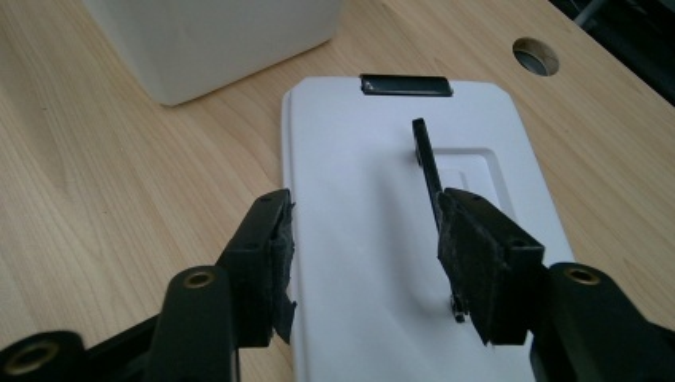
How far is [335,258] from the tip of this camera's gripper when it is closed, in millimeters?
83

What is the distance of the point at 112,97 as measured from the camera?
235 millimetres

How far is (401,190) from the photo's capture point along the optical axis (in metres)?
0.215

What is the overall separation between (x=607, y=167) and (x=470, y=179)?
0.512 ft

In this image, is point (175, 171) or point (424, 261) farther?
point (175, 171)

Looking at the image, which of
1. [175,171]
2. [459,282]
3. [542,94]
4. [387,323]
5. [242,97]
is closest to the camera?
[459,282]

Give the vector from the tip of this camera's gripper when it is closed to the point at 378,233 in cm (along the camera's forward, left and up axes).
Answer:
(8.8, -1.5, -1.6)

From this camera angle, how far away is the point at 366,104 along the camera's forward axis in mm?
237

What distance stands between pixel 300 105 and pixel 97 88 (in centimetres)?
14.1

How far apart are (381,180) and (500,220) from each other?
5.30 inches

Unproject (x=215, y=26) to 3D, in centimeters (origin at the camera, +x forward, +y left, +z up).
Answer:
(20.3, 7.1, 9.8)

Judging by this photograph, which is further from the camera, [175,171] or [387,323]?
[175,171]

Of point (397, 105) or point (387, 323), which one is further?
point (397, 105)

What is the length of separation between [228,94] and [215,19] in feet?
0.202

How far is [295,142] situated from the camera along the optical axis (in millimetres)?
215

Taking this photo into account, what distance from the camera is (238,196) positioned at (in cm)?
22.3

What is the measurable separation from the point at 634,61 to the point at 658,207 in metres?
1.480

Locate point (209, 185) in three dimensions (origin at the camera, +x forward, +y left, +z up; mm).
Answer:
(223, 82, 4)

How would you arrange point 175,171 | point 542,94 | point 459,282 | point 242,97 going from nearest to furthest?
point 459,282
point 175,171
point 242,97
point 542,94

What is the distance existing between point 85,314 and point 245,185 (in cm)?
11.1

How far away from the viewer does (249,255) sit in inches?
2.82

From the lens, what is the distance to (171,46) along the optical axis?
0.194 meters

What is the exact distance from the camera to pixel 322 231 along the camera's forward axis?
0.195 m

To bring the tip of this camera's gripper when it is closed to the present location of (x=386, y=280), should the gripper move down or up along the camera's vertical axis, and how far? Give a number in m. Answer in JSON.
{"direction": "down", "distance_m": 0.041}

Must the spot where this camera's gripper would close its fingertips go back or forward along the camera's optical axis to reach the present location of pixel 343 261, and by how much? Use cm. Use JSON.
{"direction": "forward", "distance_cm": 7.7}

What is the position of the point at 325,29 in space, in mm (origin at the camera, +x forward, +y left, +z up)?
(272, 8, 128)

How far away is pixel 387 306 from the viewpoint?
0.604 feet
